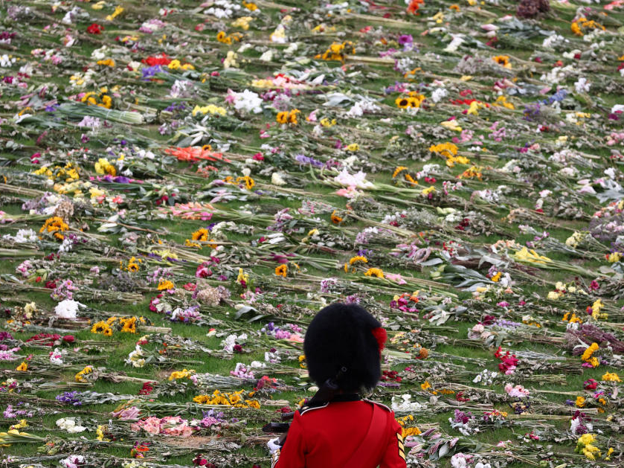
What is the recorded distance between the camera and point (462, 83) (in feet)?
48.3

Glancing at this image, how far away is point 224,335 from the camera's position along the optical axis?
8.52m

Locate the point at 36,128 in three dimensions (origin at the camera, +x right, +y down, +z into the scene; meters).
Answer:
(-4.71, -1.80, 13.02)

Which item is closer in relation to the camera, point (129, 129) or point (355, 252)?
point (355, 252)

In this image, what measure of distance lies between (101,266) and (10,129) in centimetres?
462

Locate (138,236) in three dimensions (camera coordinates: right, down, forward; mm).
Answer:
(-2363, 30, 10376)

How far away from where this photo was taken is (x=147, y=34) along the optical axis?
54.3 ft

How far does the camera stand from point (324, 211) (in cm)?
1119

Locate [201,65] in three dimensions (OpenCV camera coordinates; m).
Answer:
(-2.24, -3.40, 15.37)

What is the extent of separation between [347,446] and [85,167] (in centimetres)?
881

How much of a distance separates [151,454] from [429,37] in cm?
1246

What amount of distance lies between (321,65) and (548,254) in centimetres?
693

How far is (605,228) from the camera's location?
10.6 metres

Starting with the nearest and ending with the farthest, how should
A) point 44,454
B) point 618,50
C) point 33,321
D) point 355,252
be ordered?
point 44,454 < point 33,321 < point 355,252 < point 618,50

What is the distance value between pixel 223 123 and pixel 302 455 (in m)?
9.59

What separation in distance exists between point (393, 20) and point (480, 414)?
11834 mm

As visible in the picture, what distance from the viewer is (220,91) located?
14.6 m

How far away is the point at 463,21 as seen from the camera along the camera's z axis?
55.5 feet

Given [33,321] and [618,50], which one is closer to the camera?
[33,321]

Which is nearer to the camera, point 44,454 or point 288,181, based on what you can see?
point 44,454

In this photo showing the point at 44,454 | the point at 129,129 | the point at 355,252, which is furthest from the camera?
the point at 129,129

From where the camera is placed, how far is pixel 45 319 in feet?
28.4

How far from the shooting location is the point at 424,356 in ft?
26.8
